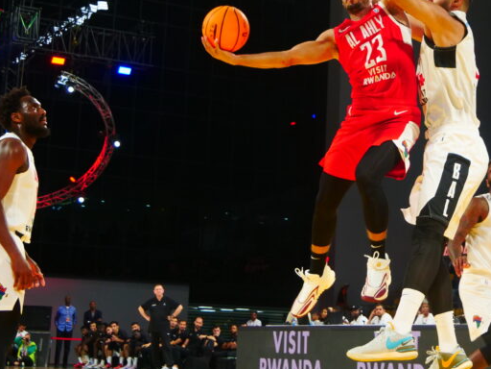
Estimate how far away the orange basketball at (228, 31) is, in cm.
662.5
